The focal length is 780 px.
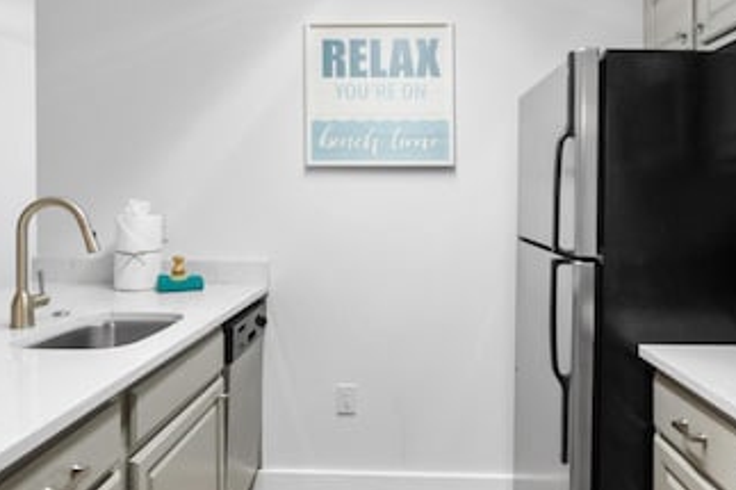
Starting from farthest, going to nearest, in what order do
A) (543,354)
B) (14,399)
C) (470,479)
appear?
1. (470,479)
2. (543,354)
3. (14,399)

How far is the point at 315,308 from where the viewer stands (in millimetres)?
3216

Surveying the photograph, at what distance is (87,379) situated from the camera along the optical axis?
4.76 feet

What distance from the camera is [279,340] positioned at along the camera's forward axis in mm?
3232

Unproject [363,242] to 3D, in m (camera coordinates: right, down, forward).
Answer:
(-0.02, 0.00, 3.20)

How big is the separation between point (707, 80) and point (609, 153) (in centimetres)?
31

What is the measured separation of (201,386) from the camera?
87.2 inches

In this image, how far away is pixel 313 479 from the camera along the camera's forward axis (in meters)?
3.17

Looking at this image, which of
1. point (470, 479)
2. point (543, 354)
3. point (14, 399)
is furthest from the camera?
point (470, 479)

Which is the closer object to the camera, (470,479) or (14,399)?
(14,399)

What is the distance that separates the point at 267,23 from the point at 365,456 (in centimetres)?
183

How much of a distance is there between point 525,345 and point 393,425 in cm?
74

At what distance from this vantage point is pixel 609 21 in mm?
3122

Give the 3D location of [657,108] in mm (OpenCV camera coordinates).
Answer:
(726, -339, 1950)

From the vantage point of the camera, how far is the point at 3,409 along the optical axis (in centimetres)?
124

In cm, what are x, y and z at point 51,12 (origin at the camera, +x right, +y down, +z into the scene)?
(-131, -96, 333)

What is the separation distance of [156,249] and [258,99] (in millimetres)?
747

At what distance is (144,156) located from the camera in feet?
10.8

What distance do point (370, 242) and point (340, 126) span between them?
486 mm

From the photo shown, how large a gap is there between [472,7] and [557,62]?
40 centimetres

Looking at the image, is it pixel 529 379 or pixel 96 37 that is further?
pixel 96 37

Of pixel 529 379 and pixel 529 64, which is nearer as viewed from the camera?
pixel 529 379

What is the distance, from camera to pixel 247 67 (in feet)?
10.7
